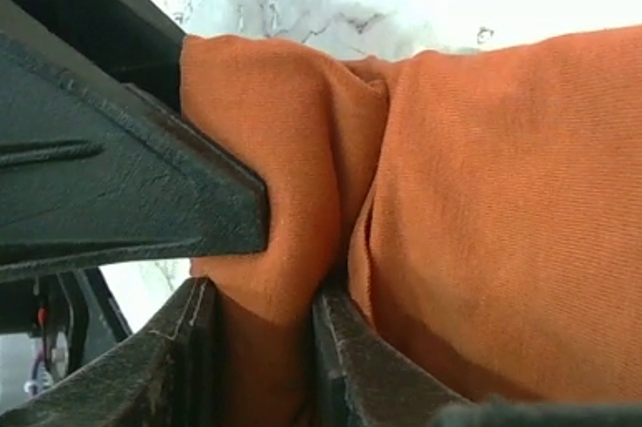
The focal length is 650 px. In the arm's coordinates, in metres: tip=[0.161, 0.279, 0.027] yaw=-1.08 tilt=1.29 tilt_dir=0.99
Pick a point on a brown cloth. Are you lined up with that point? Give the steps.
Brown cloth: at (544, 210)
Going straight down, the gripper lands at: (334, 295)
Error right in the picture: about 0.071 m
Error up in the picture: about 0.011 m
Picture right, in the arm's axes = (cos(yaw), sin(yaw)) = (cos(-1.08), sin(-1.08)) = (0.471, -0.882)
Picture up, in the arm's axes = (-sin(yaw), cos(yaw)) = (0.882, 0.471)
Move = error right * picture right + error up * picture up = 0.071 * (0.471, -0.882) + 0.011 * (0.882, 0.471) = (0.043, -0.057) m
Goal = tip + move = (0.161, 0.279) + (0.043, -0.057) = (0.204, 0.222) m
Length of the move = sqrt(0.043^2 + (-0.057)^2) = 0.071 m
Lined up (within 0.02 m)? 0.071 >= 0.02, so no
